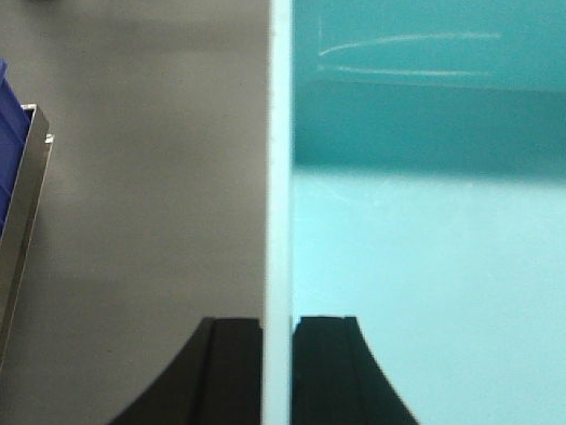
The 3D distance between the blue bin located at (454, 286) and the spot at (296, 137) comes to 9 cm.
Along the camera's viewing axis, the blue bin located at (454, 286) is 20 cm out.
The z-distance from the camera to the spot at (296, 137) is 23 cm.
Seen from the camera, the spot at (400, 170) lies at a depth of 22 cm.
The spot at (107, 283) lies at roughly 124 cm from the camera.
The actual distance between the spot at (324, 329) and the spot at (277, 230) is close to 2 cm.
